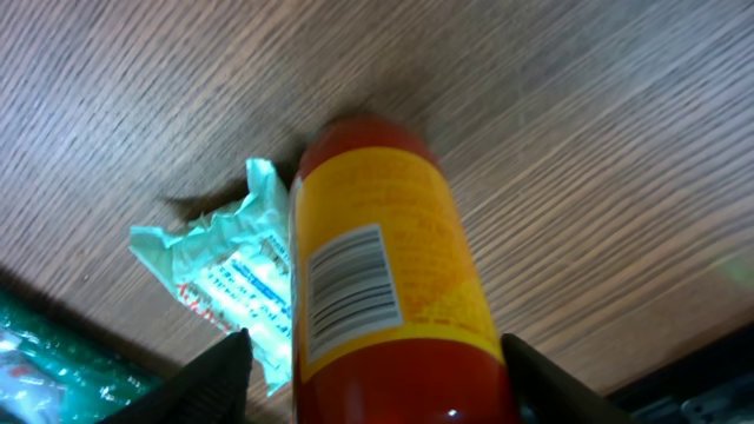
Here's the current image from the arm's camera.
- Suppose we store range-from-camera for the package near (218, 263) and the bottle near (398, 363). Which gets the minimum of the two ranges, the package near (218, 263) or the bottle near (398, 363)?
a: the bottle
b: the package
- a: the bottle
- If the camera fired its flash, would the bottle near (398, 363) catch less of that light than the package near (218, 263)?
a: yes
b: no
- b: no
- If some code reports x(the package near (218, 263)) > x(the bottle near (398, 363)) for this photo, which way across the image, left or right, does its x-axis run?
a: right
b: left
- b: left
